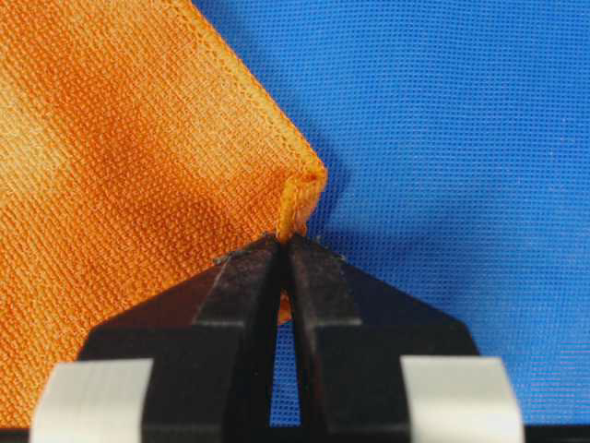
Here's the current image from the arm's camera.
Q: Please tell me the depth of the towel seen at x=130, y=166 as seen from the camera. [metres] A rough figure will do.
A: Approx. 0.17 m.
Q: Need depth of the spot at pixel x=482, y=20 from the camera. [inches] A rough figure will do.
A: Approx. 7 in.
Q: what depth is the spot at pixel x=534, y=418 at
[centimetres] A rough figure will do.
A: Approx. 8 cm.
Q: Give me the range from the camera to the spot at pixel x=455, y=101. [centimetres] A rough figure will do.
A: Approx. 18 cm.
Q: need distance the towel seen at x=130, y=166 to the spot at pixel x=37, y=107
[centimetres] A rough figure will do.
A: Approx. 3 cm.
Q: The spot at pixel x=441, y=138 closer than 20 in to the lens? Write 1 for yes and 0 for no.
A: 1
